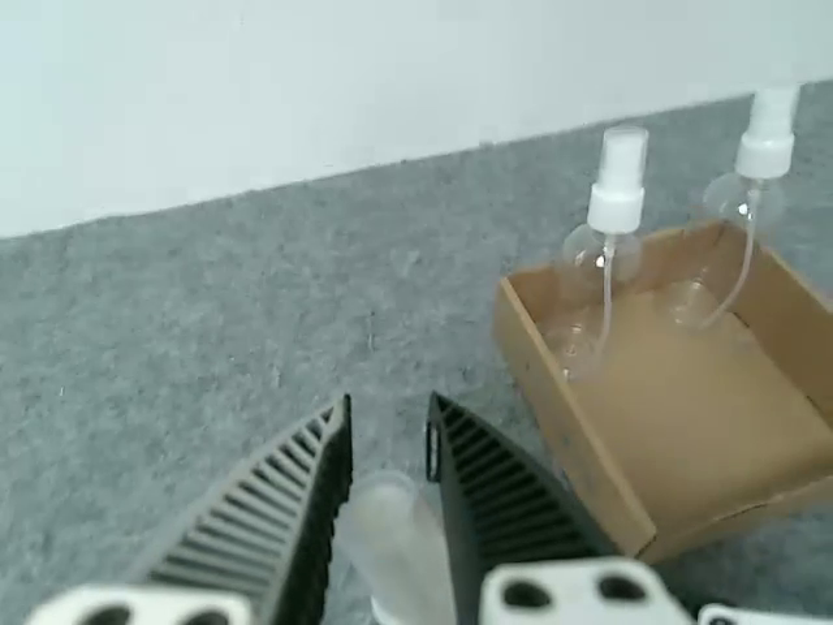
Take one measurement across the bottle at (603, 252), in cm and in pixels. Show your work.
True size ≈ 3.5 cm
Endpoints: (566, 239), (638, 265)
Apparent size = √((638 − 566)² + (265 − 239)²) = 77 px
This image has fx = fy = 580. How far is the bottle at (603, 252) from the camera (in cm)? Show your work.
Distance from the camera = focal length × true size / apparent size = 580 × 3.5 / 77 = 26.4 cm
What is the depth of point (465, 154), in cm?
44.5
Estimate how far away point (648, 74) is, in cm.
46.7
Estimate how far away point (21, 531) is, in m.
0.285
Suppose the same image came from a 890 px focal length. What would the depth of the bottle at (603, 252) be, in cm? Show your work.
Distance from the camera = focal length × true size / apparent size = 890 × 3.5 / 77 = 40.5 cm
